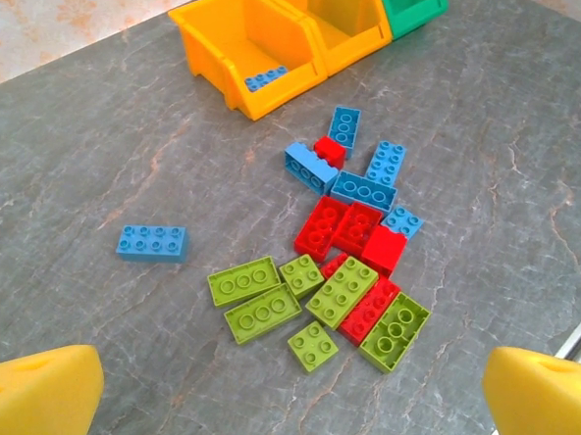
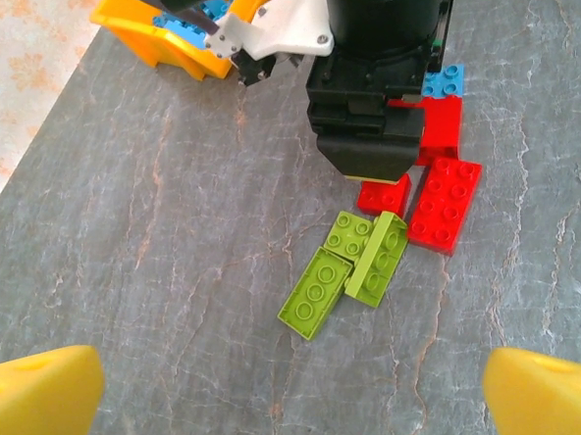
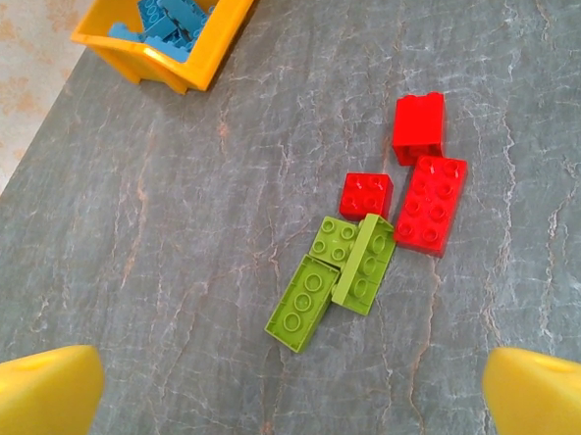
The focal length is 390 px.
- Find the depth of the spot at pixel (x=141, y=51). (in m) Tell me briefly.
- The depth of the spot at pixel (x=141, y=51) is 0.36 m.
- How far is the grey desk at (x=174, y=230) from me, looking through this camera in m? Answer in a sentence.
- The image puts the grey desk at (x=174, y=230) at a depth of 0.37 m.
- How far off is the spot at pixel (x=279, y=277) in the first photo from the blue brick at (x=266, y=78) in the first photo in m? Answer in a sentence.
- As the crow flies, the blue brick at (x=266, y=78) in the first photo to the spot at pixel (x=279, y=277) in the first photo is 0.28 m.
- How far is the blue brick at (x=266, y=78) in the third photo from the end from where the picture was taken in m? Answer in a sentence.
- The estimated depth of the blue brick at (x=266, y=78) in the third photo from the end from the camera is 0.50 m.
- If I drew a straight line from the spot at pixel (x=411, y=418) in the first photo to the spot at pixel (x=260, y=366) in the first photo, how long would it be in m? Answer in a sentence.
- Measured point to point, the spot at pixel (x=411, y=418) in the first photo and the spot at pixel (x=260, y=366) in the first photo are 0.13 m apart.
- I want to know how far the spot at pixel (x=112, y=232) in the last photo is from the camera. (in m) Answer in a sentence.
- The distance from the camera to the spot at pixel (x=112, y=232) in the last photo is 0.41 m.
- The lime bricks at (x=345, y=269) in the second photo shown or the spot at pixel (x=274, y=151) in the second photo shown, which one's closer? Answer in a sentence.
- Of the spot at pixel (x=274, y=151) in the second photo shown and the lime bricks at (x=345, y=269) in the second photo shown, the camera is closer to the lime bricks at (x=345, y=269) in the second photo shown.
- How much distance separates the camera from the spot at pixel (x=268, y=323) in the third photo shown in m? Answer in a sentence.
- The estimated depth of the spot at pixel (x=268, y=323) in the third photo shown from the camera is 0.28 m.
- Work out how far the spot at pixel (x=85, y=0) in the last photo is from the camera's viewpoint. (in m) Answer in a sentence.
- Judging by eye, the spot at pixel (x=85, y=0) in the last photo is 0.58 m from the camera.
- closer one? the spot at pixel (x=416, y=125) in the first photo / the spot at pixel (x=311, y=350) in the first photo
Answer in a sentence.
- Between the spot at pixel (x=416, y=125) in the first photo and the spot at pixel (x=311, y=350) in the first photo, the one more in the foreground is the spot at pixel (x=311, y=350) in the first photo.
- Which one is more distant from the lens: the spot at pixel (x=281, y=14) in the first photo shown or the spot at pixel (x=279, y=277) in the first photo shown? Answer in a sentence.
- Between the spot at pixel (x=281, y=14) in the first photo shown and the spot at pixel (x=279, y=277) in the first photo shown, the more distant from the lens is the spot at pixel (x=281, y=14) in the first photo shown.
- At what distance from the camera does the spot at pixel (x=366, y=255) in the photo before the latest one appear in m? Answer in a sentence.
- From where the picture was taken, the spot at pixel (x=366, y=255) in the photo before the latest one is about 0.26 m away.
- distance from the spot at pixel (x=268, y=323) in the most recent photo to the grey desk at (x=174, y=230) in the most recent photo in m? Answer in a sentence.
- Taking depth into account, the spot at pixel (x=268, y=323) in the most recent photo and the grey desk at (x=174, y=230) in the most recent photo are 0.15 m apart.
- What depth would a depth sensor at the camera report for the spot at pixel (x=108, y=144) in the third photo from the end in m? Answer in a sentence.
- Along the camera's viewing axis, the spot at pixel (x=108, y=144) in the third photo from the end is 0.47 m out.
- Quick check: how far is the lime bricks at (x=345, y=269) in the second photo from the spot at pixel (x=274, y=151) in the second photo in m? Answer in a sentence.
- A straight line from the lime bricks at (x=345, y=269) in the second photo to the spot at pixel (x=274, y=151) in the second photo would be 0.14 m long.
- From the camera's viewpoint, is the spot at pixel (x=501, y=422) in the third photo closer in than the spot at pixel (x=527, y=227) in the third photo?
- yes
